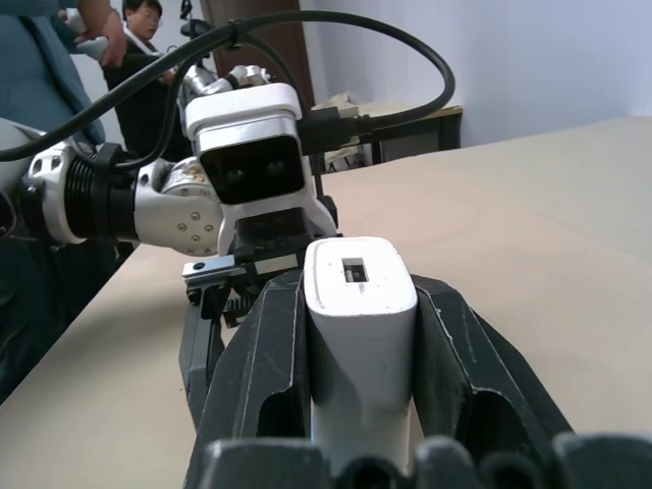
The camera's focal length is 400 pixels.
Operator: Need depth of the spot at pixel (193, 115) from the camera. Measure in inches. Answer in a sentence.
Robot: Relative to the camera, the spot at pixel (193, 115) sits at a depth of 6 in.
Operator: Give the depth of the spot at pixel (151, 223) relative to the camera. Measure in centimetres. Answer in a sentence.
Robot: The estimated depth of the spot at pixel (151, 223) from the camera is 26 cm.
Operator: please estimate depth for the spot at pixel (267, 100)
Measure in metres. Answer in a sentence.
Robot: The spot at pixel (267, 100) lies at roughly 0.16 m from the camera.
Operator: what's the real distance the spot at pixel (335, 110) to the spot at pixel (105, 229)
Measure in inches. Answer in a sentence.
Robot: A straight line from the spot at pixel (335, 110) to the spot at pixel (105, 229) would be 7 in long.
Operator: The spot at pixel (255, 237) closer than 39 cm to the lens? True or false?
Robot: true
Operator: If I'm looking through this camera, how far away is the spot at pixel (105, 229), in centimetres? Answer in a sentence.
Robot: In camera coordinates, the spot at pixel (105, 229) has a depth of 26 cm.
